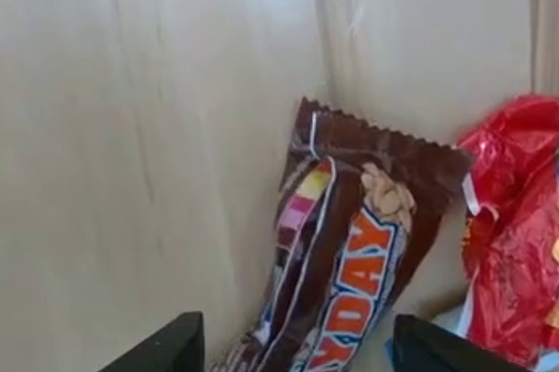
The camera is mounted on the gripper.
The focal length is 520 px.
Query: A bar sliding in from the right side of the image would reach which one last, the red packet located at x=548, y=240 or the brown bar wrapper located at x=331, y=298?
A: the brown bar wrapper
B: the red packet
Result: A
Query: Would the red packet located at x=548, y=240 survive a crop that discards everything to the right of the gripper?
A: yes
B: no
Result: B
